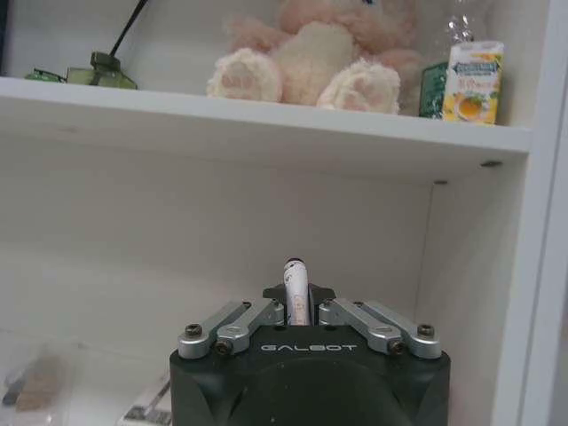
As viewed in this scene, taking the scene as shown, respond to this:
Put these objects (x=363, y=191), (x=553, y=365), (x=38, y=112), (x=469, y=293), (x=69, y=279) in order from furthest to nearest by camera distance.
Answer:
(x=69, y=279)
(x=363, y=191)
(x=38, y=112)
(x=469, y=293)
(x=553, y=365)

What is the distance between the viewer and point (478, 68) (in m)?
0.293

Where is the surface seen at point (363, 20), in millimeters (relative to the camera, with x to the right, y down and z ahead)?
(102, -239, 421)

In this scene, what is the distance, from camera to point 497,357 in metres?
0.263

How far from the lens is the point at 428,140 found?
269 mm

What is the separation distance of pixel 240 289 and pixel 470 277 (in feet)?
1.039

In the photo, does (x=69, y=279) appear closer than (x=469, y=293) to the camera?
No

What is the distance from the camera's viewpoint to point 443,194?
447 mm

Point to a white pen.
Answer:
(295, 293)

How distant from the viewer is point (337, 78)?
12.55 inches

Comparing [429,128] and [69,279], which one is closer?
[429,128]

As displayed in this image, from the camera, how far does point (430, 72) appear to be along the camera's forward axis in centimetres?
35.8

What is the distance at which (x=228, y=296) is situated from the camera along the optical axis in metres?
0.529

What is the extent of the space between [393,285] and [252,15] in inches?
18.12

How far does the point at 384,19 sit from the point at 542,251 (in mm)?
331

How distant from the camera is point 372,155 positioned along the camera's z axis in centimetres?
34.7

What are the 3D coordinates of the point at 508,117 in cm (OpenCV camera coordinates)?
(19.6, -8.5, 29.5)

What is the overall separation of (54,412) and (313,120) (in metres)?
0.416
